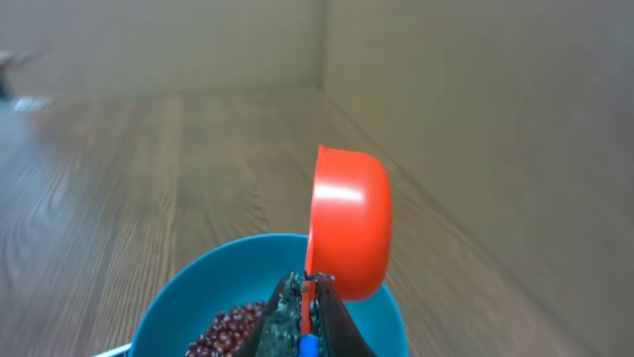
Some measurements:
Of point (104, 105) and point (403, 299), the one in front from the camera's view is point (403, 299).
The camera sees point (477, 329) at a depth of 31 centimeters.
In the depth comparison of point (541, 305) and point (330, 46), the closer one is point (541, 305).
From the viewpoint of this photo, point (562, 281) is 31 centimeters away.
